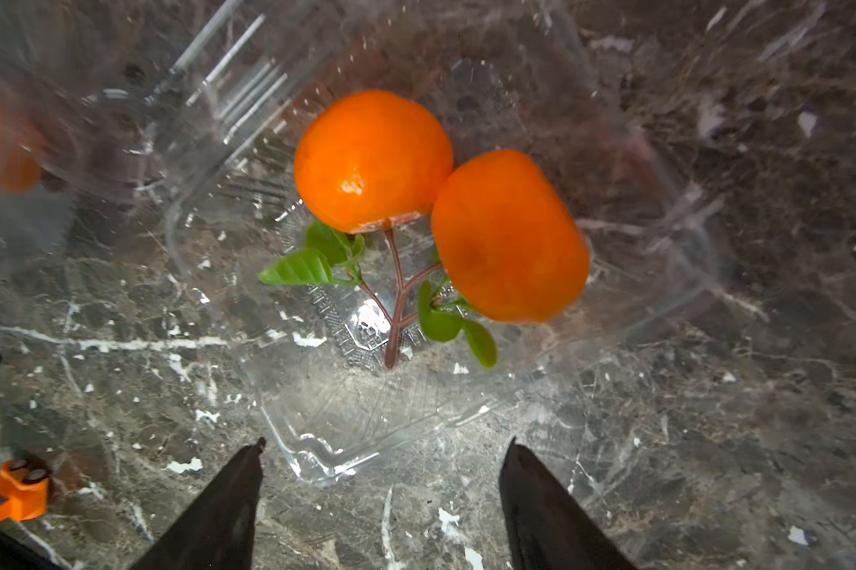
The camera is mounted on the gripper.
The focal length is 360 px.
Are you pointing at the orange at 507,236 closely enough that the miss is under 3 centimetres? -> No.
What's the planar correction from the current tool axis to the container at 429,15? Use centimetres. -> 2.2 centimetres right / 10.8 centimetres up.
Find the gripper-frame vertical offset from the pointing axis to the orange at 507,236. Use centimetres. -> 4.2 centimetres up.
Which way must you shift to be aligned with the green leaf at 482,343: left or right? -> Right.
